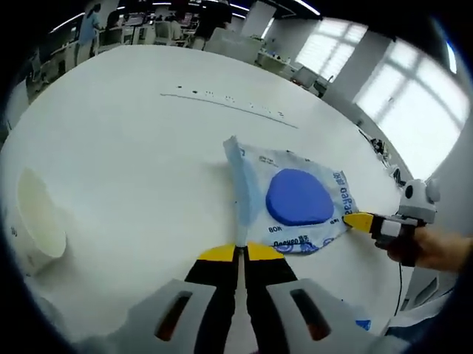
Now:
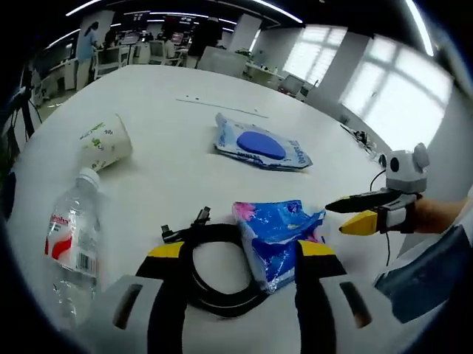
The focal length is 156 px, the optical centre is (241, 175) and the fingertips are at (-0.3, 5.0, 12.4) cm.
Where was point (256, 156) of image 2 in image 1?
[303, 237]
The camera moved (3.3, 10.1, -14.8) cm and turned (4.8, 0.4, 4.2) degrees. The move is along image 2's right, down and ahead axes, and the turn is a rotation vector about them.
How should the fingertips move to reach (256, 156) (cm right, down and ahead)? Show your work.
Match in image 1: (303, 237)
Lens distortion: noticeable, but triangulation still works here
Corrected for the turn = (303, 237) rotated by (-4.8, -0.4, -4.2) degrees = (309, 248)
Disparity in y = 248 - 156 = 92 px
Pixels from centre = 248 - 175 = 73 px
Depth = (focal length * move down - pixels from centre * move ahead) / disparity = (156 * 10.1 - 73 * (-14.8)) / 92 = (1575.6 - (-1080.4)) / 92 = 2656 / 92 = 28.9 cm
Right of the camera = (x - centre x) * depth / focal length = (256 - 241) * 28.9 / 156 = 2.8 cm
Down from the camera = (y - centre y) * depth / focal length = (156 - 175) * 28.9 / 156 = -3.5 cm
From the fingertips = (right, down, depth) - fingertips = (2.8, -3.5, 28.9) - (-0.3, 5.0, 12.4) = (3.1, -8.5, 16.5) cm
Between the fingers? no
